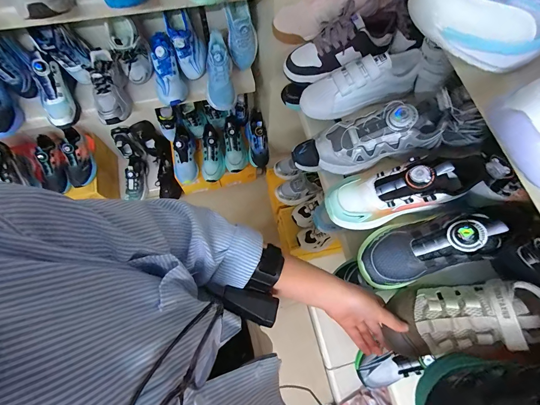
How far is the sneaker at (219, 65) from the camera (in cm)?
88.7
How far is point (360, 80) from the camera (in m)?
0.486
